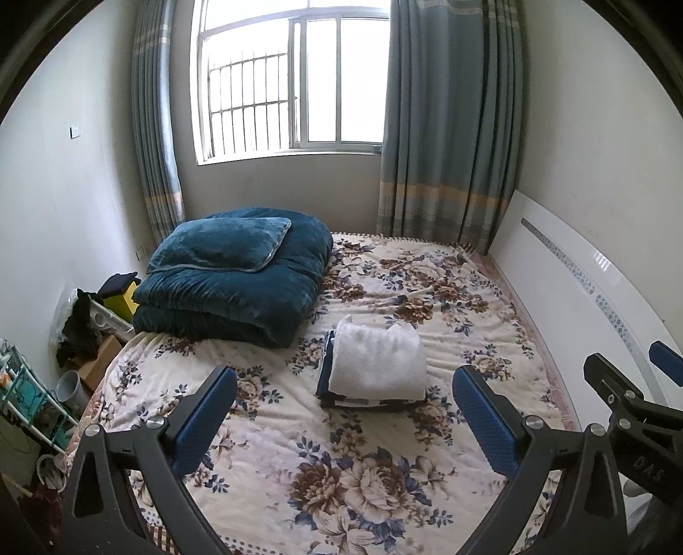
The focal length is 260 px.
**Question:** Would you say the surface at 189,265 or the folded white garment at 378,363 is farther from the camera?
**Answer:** surface at 189,265

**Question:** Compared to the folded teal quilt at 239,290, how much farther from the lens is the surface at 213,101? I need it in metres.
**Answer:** 0.73

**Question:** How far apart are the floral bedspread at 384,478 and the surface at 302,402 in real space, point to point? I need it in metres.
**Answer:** 0.36

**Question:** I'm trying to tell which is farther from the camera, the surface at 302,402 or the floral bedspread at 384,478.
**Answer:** surface at 302,402

